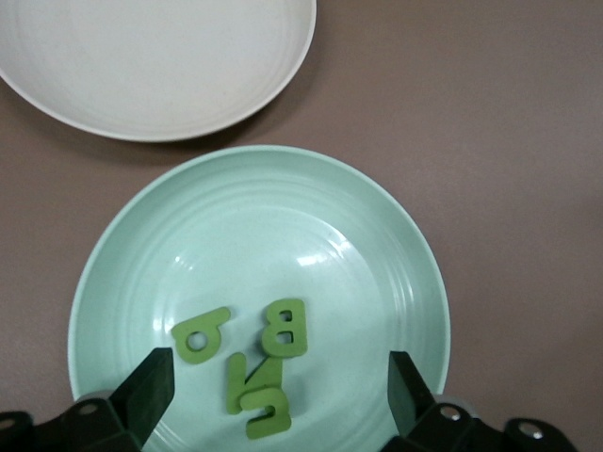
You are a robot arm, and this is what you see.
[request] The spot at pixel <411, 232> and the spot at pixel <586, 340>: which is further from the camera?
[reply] The spot at pixel <586, 340>.
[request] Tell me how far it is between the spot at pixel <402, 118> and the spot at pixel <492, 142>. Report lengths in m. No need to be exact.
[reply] Around 0.07 meters.
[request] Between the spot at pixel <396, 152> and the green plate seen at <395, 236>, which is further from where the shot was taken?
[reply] The spot at pixel <396, 152>.
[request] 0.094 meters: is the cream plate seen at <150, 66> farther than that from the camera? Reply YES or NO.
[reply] YES.
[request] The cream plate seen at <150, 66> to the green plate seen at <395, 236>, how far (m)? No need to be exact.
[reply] Around 0.19 meters.
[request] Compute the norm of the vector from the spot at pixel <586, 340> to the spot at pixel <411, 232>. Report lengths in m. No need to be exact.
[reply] Around 0.15 meters.
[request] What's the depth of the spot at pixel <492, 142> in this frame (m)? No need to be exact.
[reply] Around 0.26 meters.
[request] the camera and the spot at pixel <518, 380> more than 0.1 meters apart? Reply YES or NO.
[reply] YES.
